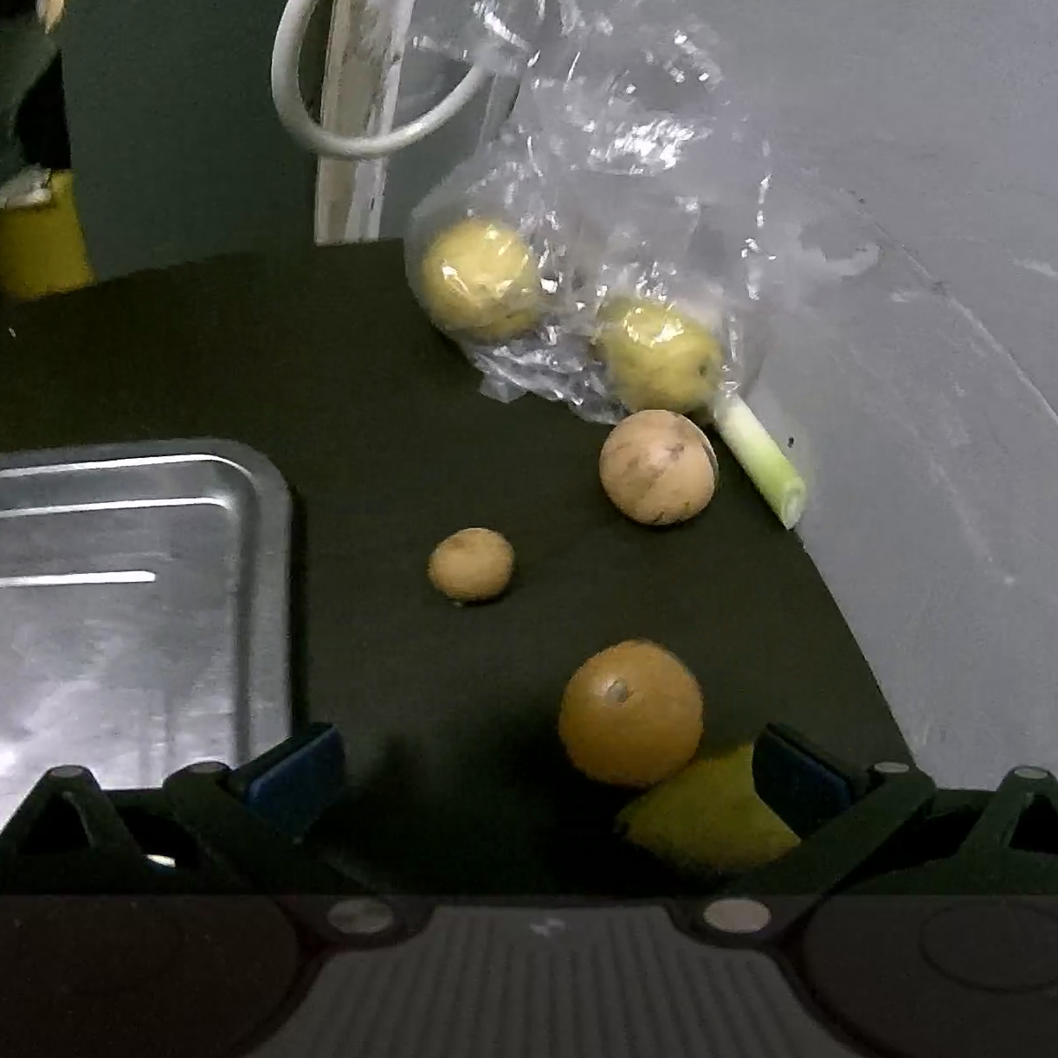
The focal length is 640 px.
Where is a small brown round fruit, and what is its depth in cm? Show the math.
Location: (474, 565)
Edges: (429, 571), (513, 559)
Size in the image = √((513 - 429)² + (571 - 559)²) = 85 px
Actual size ≈ 3.0 cm
Depth = focal length × actual size / size in the image = 640 × 3.0 / 85 = 22.6 cm
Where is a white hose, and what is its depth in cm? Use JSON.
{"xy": [300, 124], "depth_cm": 34.9}
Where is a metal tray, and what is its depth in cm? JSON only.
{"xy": [89, 604], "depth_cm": 19.1}
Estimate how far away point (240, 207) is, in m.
0.80
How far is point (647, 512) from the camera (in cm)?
25.7
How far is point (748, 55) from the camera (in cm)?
22.9
